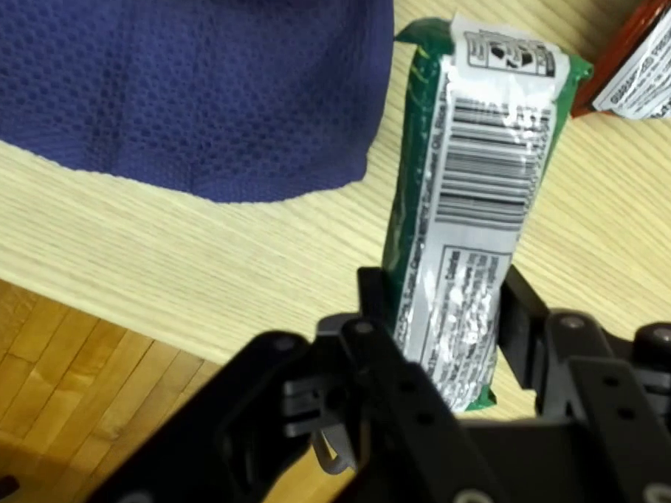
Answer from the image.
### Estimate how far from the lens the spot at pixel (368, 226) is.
27.3 centimetres.

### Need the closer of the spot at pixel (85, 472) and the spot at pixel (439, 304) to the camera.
The spot at pixel (439, 304).

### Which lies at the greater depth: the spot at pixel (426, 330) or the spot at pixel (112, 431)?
The spot at pixel (112, 431).

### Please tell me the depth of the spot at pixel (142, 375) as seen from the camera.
121.6 centimetres.

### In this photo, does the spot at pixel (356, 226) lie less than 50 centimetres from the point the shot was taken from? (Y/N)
Y.

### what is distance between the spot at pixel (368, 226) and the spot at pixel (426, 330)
12.5 centimetres.

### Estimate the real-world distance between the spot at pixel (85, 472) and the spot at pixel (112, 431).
15.1 centimetres.

